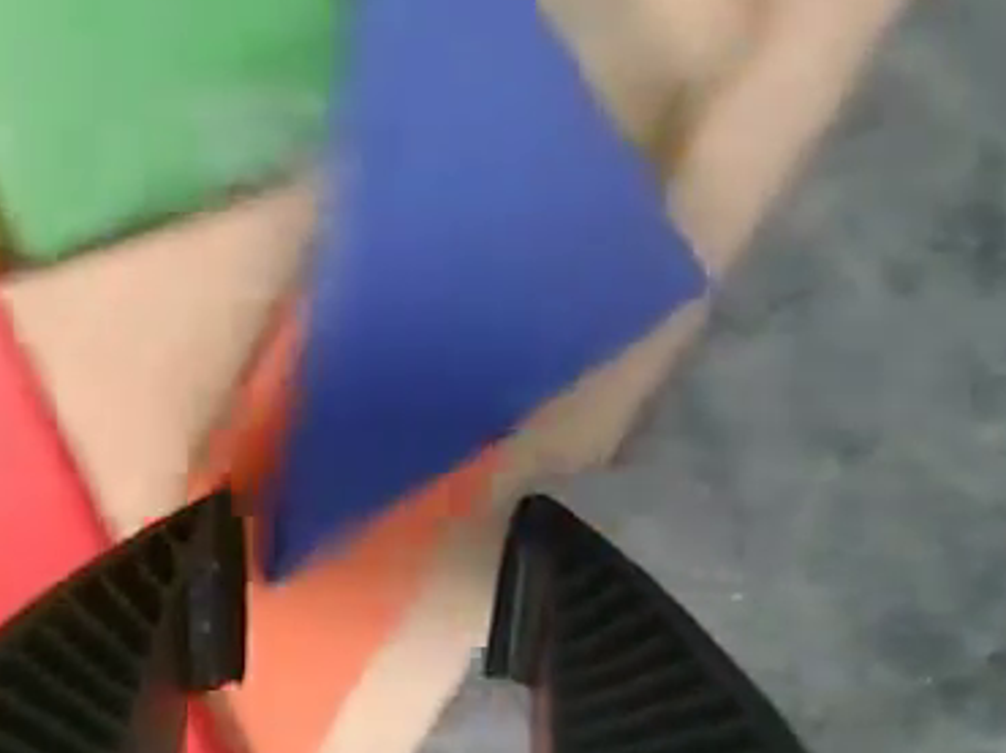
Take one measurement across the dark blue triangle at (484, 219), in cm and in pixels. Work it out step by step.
True size ≈ 3.0 cm
Edge pixels: (332, 196), (690, 251)
Size in pixels = √((690 - 332)² + (251 - 196)²) = 362 px
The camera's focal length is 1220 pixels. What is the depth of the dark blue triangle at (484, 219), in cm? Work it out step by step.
Depth = focal length · true size / size in pixels = 1220 · 3.0 / 362 = 10.1 cm
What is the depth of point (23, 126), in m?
0.106
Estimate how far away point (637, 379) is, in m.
0.116
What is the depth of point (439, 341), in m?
0.101
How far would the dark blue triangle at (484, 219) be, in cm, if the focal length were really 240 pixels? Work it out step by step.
Depth = focal length · true size / size in pixels = 240 · 3.0 / 362 = 2.0 cm
